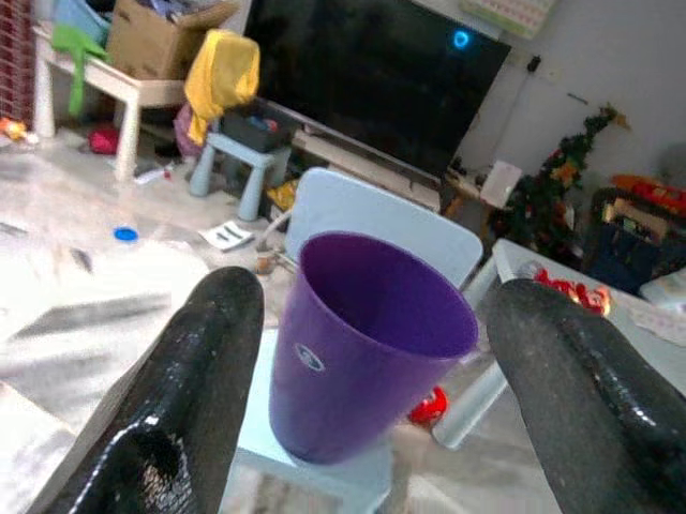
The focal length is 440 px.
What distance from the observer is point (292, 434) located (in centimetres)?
67.5

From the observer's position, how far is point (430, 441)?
1.216 metres

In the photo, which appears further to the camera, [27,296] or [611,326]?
[27,296]

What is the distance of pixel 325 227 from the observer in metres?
0.846

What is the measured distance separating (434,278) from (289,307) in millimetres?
275

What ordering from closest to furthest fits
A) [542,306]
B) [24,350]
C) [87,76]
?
[542,306], [24,350], [87,76]

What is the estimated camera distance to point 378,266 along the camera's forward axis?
0.785 m

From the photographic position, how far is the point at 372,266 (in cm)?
78.5

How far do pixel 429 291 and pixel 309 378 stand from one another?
280 mm

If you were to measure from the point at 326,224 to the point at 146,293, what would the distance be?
2.368 feet

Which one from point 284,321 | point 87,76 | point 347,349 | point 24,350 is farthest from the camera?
point 87,76

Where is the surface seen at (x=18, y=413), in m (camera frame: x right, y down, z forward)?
(-0.658, 0.316, 0.875)

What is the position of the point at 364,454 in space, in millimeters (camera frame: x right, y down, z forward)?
(33, 346, 760)

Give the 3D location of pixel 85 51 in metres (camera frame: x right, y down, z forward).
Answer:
(-0.948, -0.747, 1.578)

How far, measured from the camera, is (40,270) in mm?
1204

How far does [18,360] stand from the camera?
0.966m

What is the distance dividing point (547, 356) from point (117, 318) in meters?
1.272

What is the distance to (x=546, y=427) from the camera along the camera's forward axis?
3.02 inches

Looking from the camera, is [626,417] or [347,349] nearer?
[626,417]

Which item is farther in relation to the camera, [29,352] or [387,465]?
[29,352]

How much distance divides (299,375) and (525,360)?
0.559 meters

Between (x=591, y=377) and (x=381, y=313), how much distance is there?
2.465ft

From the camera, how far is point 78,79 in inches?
63.00
